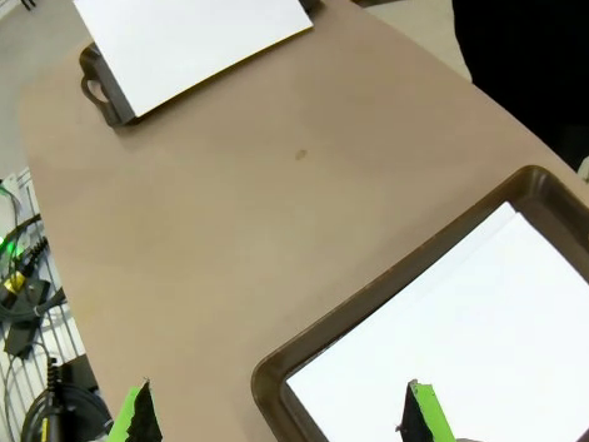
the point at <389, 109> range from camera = 538 mm
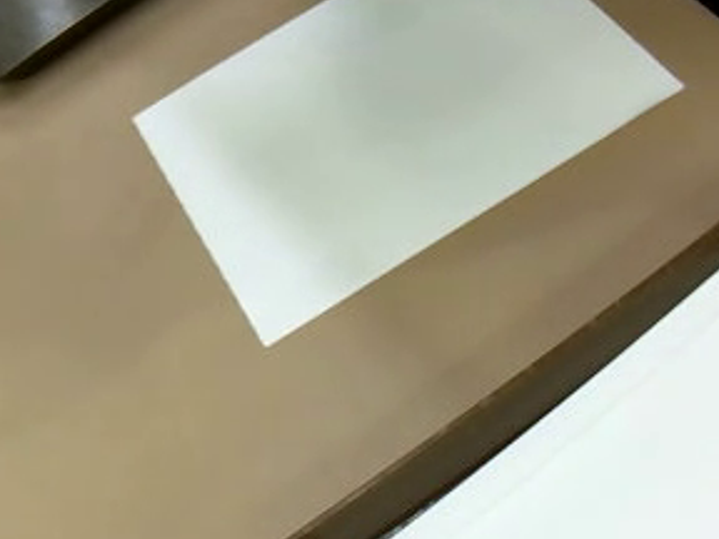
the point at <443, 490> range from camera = 422 mm
